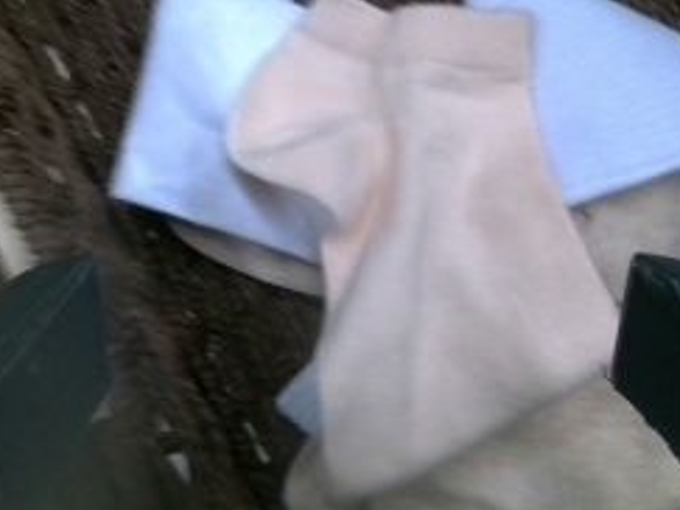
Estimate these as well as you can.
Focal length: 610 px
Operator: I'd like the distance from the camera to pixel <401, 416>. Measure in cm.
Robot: 14.7
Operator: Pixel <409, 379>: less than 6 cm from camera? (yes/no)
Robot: No
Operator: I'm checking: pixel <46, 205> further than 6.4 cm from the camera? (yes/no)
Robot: Yes
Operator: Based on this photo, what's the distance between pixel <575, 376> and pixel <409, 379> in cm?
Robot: 4.2
